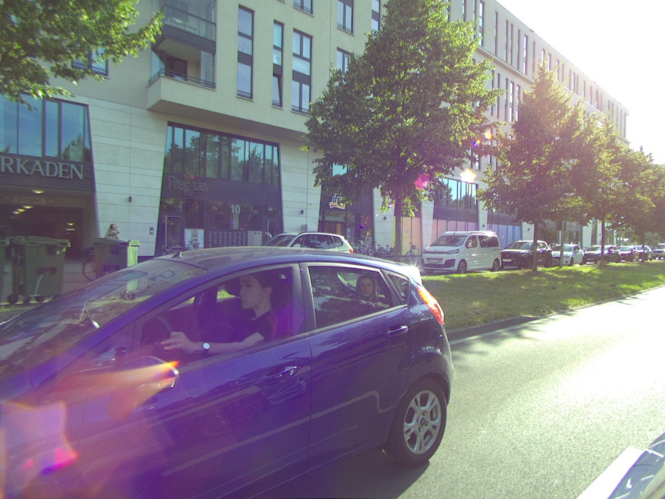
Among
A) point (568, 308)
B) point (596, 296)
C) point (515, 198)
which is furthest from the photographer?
point (515, 198)

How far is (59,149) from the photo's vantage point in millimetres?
17734

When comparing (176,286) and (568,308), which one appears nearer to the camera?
(176,286)

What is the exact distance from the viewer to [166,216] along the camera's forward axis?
20.8 meters

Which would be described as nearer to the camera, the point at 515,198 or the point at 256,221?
the point at 515,198

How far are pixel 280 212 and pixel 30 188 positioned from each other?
1258 centimetres

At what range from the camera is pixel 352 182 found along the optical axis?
38.7 ft

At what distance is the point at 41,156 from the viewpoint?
56.9 ft

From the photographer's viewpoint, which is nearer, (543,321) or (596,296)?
(543,321)

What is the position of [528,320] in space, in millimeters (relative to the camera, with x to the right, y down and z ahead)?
(4046, 1403, 8573)

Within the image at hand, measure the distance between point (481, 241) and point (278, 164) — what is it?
12739 millimetres

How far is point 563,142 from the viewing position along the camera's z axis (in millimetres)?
18126

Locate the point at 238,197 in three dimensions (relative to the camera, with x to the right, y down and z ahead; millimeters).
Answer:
(-5405, -2875, 23563)

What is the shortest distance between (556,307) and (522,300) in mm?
1017

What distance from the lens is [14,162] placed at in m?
16.7

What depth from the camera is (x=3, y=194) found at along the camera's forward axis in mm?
20482

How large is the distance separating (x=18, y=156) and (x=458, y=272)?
61.8 ft

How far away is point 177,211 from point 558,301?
695 inches

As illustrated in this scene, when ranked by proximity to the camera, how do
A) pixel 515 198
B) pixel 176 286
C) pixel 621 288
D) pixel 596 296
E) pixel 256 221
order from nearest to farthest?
pixel 176 286 → pixel 596 296 → pixel 621 288 → pixel 515 198 → pixel 256 221

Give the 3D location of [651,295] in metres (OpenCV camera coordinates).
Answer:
(10.20, 1.41, 13.34)

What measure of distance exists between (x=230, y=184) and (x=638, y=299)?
1908 cm

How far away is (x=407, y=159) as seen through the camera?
12.1 metres

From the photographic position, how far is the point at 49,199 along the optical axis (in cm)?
2185
